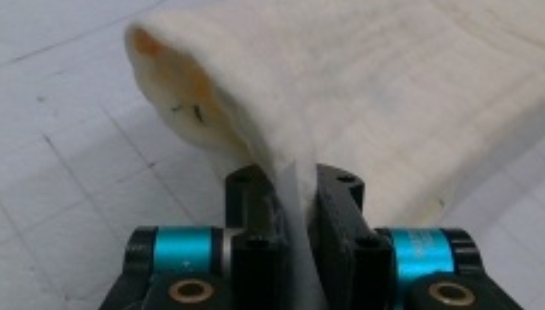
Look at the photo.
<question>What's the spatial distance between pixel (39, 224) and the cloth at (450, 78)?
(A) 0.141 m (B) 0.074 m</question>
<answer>(A) 0.141 m</answer>
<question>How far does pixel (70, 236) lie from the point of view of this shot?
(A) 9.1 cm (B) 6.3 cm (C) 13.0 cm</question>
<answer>(C) 13.0 cm</answer>
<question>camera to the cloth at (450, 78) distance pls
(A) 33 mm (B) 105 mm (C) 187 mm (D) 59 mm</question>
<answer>(C) 187 mm</answer>
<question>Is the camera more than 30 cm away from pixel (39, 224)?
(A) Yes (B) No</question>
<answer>(B) No</answer>
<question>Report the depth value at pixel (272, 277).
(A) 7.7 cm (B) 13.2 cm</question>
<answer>(A) 7.7 cm</answer>
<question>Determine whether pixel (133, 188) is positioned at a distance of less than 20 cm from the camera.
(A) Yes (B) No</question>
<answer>(A) Yes</answer>
